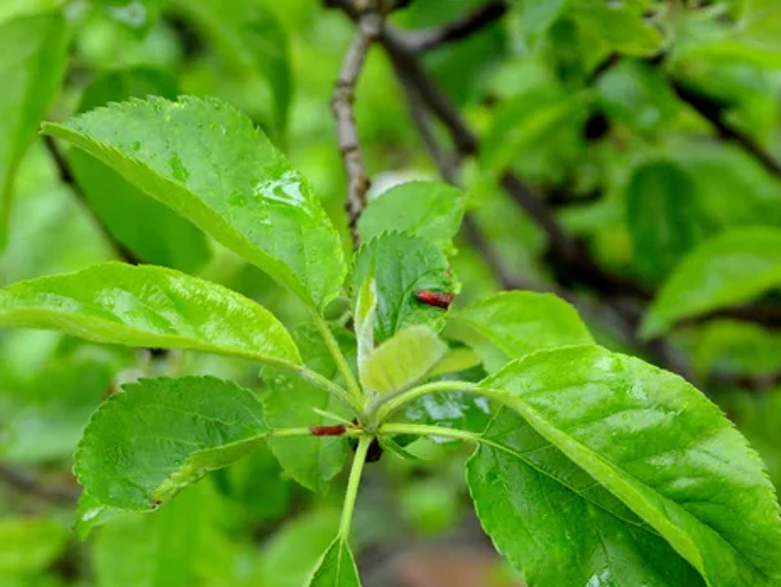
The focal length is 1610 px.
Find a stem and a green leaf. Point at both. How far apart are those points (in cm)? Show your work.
Stem: pixel (354, 486), depth ≈ 27.0 cm
Green leaf: pixel (137, 312), depth ≈ 26.2 cm
Difference across the image ≈ 4.5 cm
Depth difference = 27.0 - 26.2 = 0.8 cm
Distance = √(difference across the image² + depth difference²) = √(4.5² + 0.8²) = 4.6 cm
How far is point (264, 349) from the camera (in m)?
0.271
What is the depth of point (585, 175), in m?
0.534
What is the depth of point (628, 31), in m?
0.351
